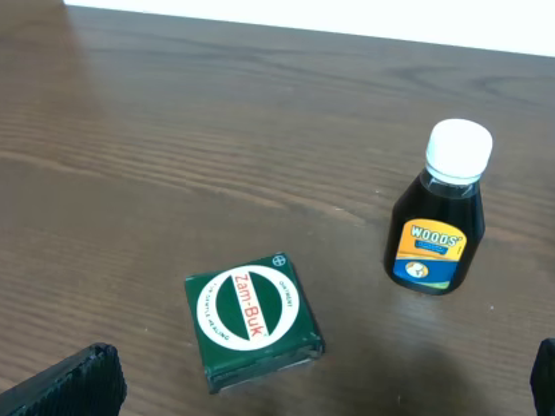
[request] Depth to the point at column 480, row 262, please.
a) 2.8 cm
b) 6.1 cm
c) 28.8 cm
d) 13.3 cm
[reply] c) 28.8 cm
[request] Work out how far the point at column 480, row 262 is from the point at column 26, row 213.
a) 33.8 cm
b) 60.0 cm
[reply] a) 33.8 cm
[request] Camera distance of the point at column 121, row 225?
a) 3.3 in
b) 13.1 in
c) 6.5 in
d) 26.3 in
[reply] b) 13.1 in
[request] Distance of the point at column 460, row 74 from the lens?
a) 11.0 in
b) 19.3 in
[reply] b) 19.3 in
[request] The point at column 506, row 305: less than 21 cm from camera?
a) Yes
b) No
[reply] b) No
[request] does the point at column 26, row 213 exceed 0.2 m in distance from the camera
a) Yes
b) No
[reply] a) Yes
